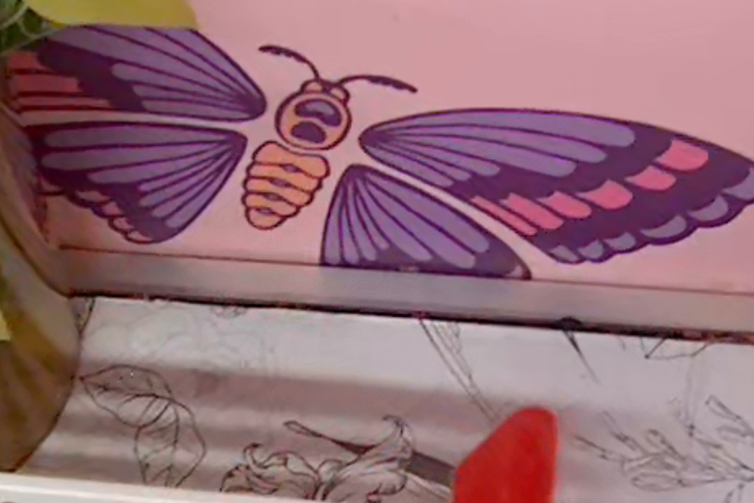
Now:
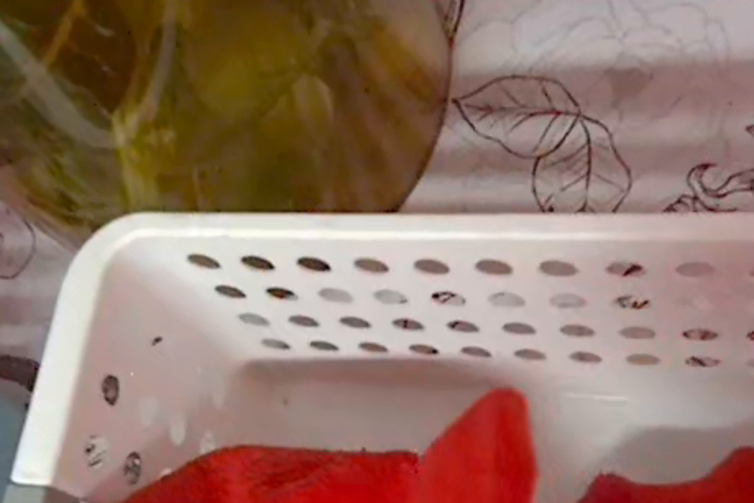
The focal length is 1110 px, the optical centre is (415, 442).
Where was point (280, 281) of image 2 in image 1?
out of view
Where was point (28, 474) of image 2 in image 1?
out of view
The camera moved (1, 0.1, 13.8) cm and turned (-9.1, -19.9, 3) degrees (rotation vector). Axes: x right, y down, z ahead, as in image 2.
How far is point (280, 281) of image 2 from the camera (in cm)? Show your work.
In image 1: out of view, so can't triangulate
Depth ≈ 27.6 cm
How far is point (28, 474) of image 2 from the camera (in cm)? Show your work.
In image 1: out of view, so can't triangulate
Depth ≈ 25.5 cm
